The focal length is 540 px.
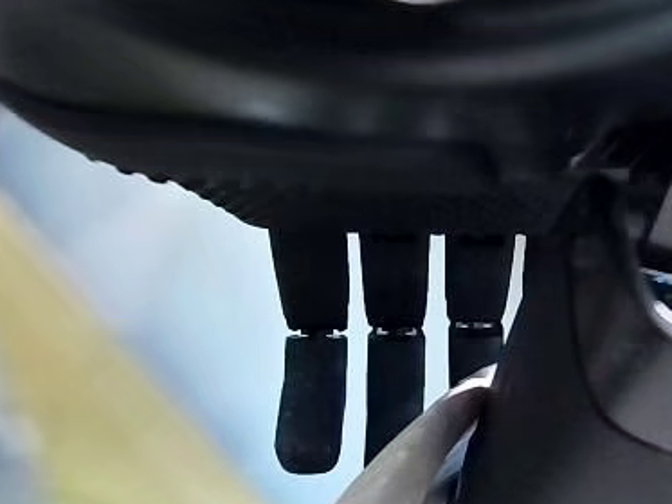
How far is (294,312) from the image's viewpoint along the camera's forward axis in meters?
0.15

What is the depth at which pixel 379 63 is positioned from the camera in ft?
0.17

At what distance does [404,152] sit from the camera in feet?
0.20

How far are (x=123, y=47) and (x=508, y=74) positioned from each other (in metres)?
0.04

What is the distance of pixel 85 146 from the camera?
71 mm

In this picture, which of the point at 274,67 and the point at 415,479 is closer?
the point at 274,67

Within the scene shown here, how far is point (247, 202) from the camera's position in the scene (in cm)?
8.5

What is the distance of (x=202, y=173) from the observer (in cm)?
7.4

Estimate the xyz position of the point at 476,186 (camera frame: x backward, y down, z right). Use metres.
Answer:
(-0.065, -0.008, 0.017)

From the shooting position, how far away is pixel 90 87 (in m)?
0.06

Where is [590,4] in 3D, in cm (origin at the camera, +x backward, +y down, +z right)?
(-4.4, -2.0, 2.0)

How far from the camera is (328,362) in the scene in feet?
0.48

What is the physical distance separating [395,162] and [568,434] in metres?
0.04

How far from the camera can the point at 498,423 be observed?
2.69 inches

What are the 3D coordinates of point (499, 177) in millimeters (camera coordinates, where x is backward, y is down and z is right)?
(-61, -9, 19)

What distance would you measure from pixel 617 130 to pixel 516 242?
0.293 ft

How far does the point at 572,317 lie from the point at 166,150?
48mm

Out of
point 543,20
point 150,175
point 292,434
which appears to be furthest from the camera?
point 292,434

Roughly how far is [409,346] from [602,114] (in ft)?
0.35

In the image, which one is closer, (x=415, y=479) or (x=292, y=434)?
(x=415, y=479)

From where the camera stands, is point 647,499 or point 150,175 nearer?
point 647,499

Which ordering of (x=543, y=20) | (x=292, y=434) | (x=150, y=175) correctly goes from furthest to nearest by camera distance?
(x=292, y=434), (x=150, y=175), (x=543, y=20)
